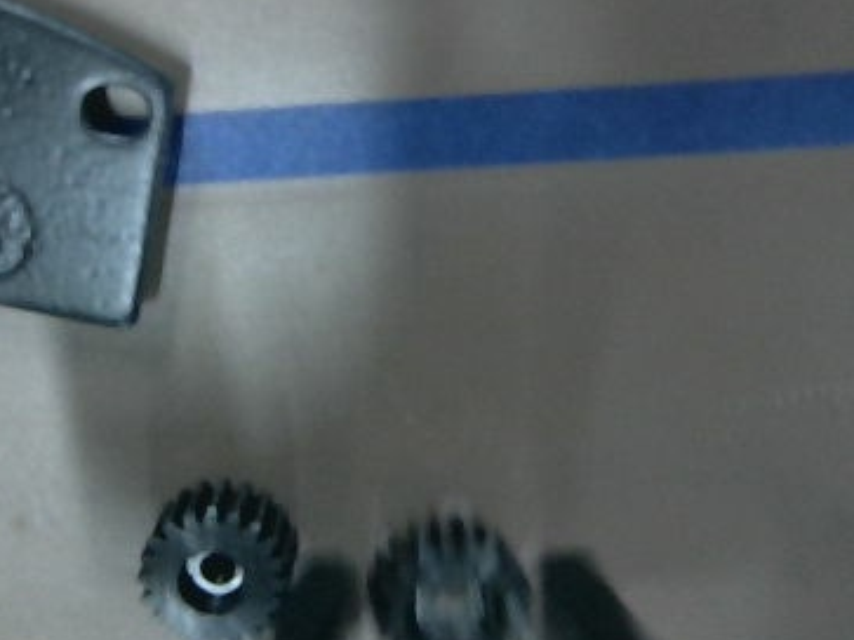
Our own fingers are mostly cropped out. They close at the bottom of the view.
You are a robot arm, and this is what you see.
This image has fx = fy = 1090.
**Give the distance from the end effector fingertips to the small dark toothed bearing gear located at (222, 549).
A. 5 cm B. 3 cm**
B. 3 cm

